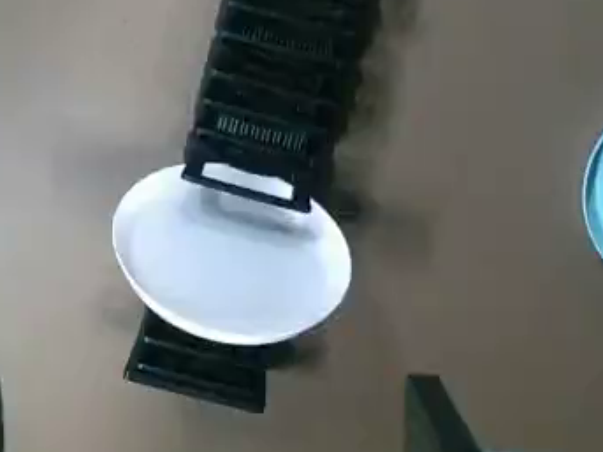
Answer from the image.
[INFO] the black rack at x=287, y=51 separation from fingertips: 42.1 centimeters.
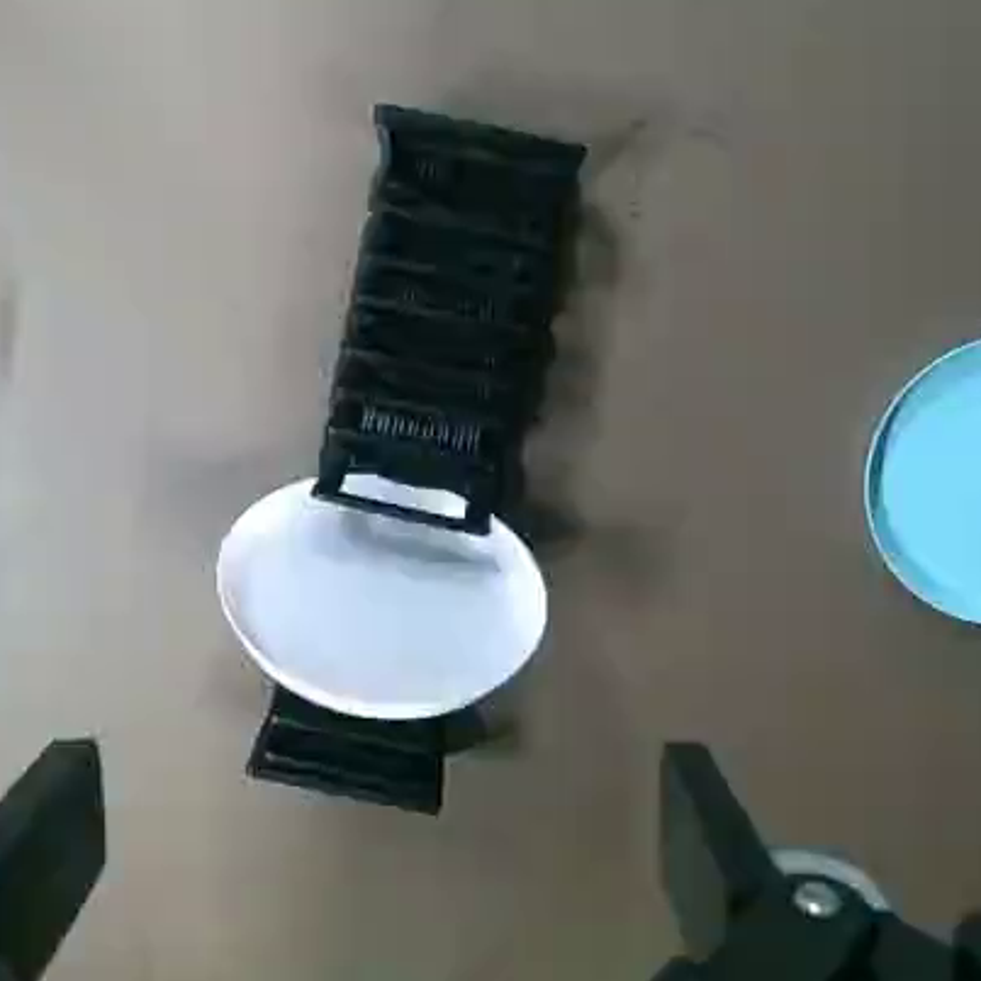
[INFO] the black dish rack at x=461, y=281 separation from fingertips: 43.6 centimeters.
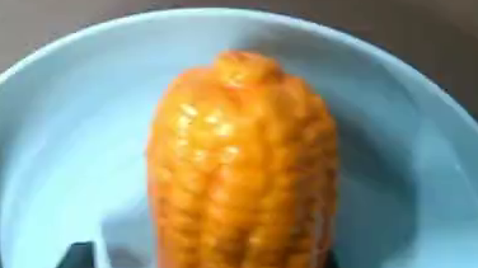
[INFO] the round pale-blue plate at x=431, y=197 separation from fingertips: 7.2 centimeters.
